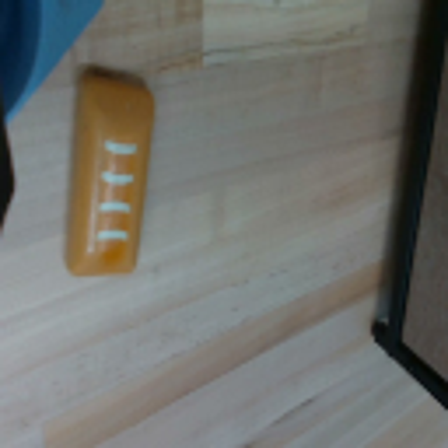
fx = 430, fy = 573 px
Planning a pinch grasp on the orange block: how wide is it? (in centimetres) Roughly is fine. Number only.

5

